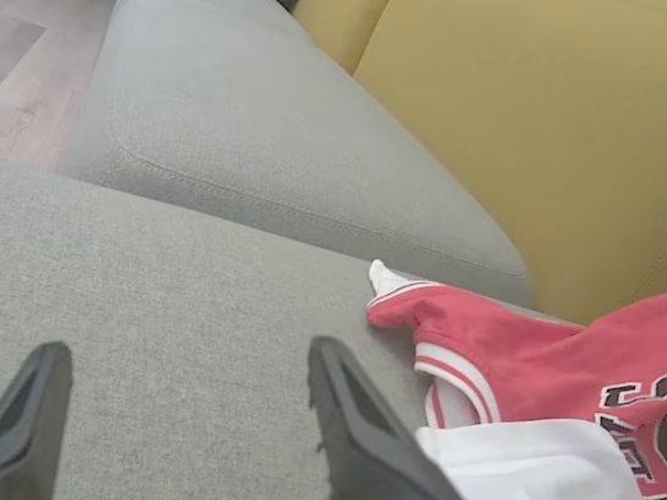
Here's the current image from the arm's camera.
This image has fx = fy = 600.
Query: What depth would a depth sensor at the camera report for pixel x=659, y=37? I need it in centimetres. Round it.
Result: About 84 cm from the camera.
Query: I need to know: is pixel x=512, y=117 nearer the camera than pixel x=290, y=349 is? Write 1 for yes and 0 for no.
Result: 0
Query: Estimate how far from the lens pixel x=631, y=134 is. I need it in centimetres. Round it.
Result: Roughly 81 cm.
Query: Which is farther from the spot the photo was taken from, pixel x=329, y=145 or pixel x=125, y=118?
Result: Pixel x=329, y=145, by depth.
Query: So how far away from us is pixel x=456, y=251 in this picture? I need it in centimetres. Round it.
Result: Roughly 73 cm.
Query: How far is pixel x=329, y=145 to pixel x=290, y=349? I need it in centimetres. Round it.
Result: About 48 cm.
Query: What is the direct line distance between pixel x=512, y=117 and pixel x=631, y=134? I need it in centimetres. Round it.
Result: ~23 cm
